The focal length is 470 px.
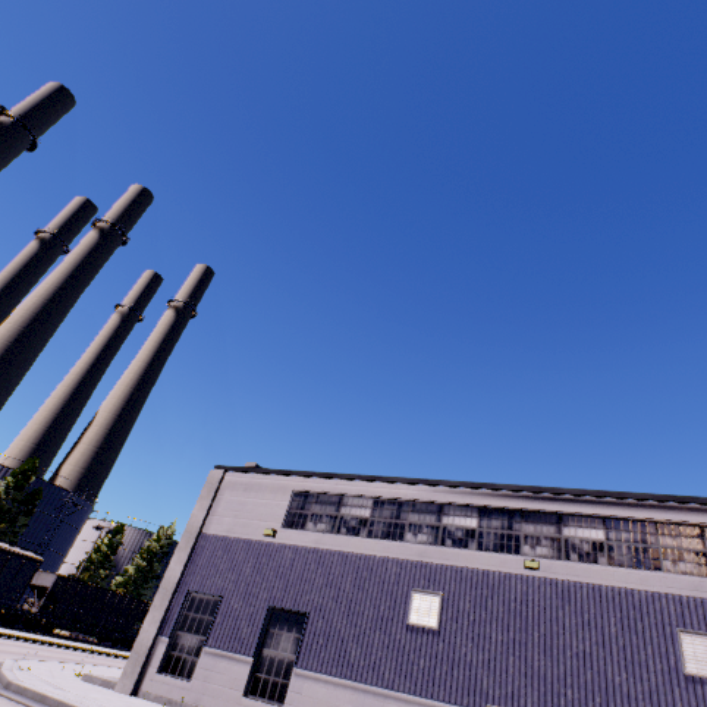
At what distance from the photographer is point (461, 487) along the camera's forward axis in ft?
53.7

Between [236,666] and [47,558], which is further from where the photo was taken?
[47,558]

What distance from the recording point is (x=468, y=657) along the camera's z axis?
13374 mm

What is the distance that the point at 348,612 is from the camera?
50.5 ft

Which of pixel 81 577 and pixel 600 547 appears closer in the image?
pixel 600 547

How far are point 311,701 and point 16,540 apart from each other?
5175cm

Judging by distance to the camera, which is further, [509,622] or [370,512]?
[370,512]

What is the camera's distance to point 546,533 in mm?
14579

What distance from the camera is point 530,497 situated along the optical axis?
15.3 meters

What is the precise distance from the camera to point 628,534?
13.7 m

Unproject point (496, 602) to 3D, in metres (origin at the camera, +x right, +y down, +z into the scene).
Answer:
(4.34, 7.50, 13.90)

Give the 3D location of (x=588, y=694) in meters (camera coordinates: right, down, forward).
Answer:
(6.11, 8.84, 11.86)

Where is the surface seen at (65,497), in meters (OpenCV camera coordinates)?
(-34.07, 17.66, 60.30)

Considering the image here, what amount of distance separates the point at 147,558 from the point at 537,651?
6373 cm

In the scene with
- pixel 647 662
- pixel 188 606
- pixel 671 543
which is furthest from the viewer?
pixel 188 606

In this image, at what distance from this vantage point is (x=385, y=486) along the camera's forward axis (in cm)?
1754

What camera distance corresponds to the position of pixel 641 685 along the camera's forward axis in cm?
1154

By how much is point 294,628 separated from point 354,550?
9.83 ft

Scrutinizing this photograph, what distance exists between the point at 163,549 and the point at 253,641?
57.7m

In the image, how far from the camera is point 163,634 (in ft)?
57.2

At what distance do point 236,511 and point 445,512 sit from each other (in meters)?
8.41

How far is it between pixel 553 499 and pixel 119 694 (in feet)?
50.4

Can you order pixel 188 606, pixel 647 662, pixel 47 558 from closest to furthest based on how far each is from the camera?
pixel 647 662
pixel 188 606
pixel 47 558
